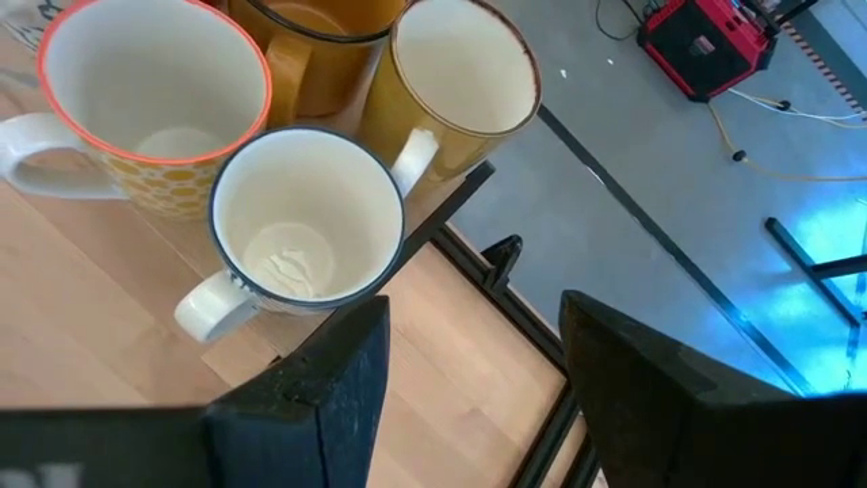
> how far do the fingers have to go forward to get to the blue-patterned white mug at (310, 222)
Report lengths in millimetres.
The blue-patterned white mug at (310, 222) is 143 millimetres ahead.
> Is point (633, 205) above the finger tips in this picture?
Yes.
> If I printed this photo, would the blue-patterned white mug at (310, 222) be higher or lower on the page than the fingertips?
In the photo, the blue-patterned white mug at (310, 222) appears higher than the fingertips.
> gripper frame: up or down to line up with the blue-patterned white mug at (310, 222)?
In the tool frame, the vertical direction toward the blue-patterned white mug at (310, 222) is down.
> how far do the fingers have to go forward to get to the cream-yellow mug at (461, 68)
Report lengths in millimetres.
The cream-yellow mug at (461, 68) is 169 millimetres ahead.
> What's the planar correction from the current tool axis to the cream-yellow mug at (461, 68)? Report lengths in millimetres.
In the tool frame, pointing the fingers straight at the cream-yellow mug at (461, 68) calls for a shift of 4 millimetres to the right and 62 millimetres up.
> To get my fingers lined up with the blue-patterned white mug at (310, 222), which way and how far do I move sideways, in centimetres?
It comes to 8.2 centimetres to the left.
